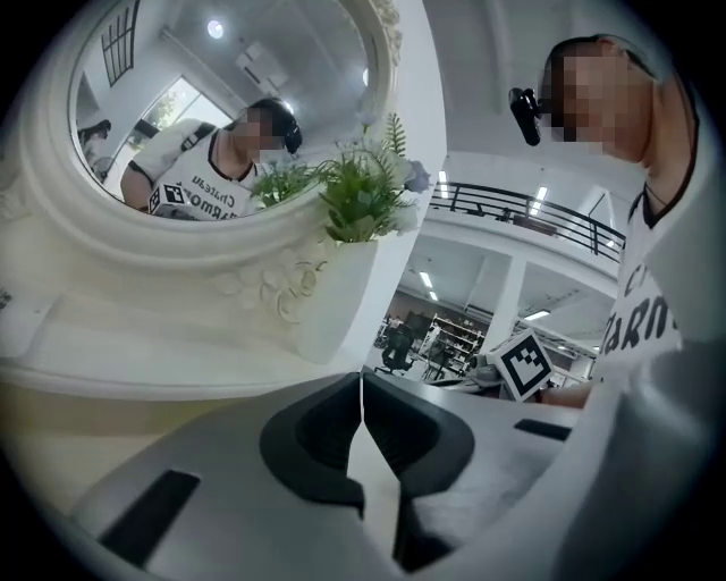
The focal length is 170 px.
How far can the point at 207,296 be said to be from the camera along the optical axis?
16.9 cm

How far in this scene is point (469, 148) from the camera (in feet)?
9.085

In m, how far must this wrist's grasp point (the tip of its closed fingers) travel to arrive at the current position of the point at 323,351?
0.134

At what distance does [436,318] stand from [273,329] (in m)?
4.442

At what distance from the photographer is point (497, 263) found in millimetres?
2346

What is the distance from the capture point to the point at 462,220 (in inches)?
92.99

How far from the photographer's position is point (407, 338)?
2.857m

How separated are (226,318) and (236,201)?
0.154 meters

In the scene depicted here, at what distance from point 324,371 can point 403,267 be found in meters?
0.664

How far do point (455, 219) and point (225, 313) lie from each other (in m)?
3.022

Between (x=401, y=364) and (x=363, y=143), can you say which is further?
(x=401, y=364)

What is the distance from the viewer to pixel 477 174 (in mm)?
3235

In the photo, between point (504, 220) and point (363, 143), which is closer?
point (363, 143)

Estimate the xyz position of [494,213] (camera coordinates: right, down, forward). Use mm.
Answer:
(2314, -1320, 2393)

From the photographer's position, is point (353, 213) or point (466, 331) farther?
point (466, 331)

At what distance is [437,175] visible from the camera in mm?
801

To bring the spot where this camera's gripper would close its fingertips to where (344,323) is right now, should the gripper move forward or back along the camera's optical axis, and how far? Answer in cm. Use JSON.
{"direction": "forward", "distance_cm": 12.1}

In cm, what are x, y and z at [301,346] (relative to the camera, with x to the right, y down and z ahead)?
(-8.3, 8.0, 22.6)

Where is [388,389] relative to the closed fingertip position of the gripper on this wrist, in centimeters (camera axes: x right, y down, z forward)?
(0.7, -0.1, -2.8)

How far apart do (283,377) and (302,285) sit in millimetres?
149

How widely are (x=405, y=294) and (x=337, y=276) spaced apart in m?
4.684

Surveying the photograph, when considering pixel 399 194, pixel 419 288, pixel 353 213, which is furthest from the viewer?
pixel 419 288

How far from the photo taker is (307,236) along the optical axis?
0.251m

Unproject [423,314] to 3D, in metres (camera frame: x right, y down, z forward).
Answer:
(1.665, 0.666, 4.349)

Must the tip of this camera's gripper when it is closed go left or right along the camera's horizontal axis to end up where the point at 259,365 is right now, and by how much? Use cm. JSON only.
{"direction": "left", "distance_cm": 11.5}

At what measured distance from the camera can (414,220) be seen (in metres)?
0.256

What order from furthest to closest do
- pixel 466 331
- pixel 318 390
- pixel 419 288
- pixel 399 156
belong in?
pixel 419 288 → pixel 466 331 → pixel 399 156 → pixel 318 390
